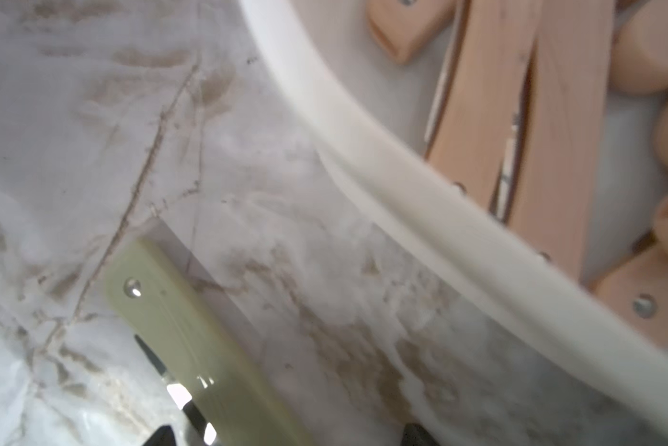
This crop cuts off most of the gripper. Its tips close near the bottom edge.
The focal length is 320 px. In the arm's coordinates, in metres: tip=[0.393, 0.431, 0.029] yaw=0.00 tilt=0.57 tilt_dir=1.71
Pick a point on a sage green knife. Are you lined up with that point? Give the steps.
Sage green knife: at (221, 397)
Going straight down, the gripper lands at: (292, 442)
Offset right in the picture ≈ -0.020 m
Offset up in the picture ≈ 0.013 m
Picture right, in the arm's axes = (cos(yaw), sin(yaw)) = (cos(0.00), sin(0.00)) = (1.000, 0.000)
Picture up, in the arm's axes = (-sin(yaw), cos(yaw)) = (0.000, 1.000)
Move = offset right * picture right + offset up * picture up = -0.020 * (1.000, 0.000) + 0.013 * (0.000, 1.000) = (-0.020, 0.013) m
New position = tip + move = (0.393, 0.431) + (-0.020, 0.013) = (0.373, 0.444) m
Distance to move = sqrt((-0.020)^2 + 0.013^2) = 0.024 m
Lined up (within 0.02 m)? 0.024 >= 0.02, so no
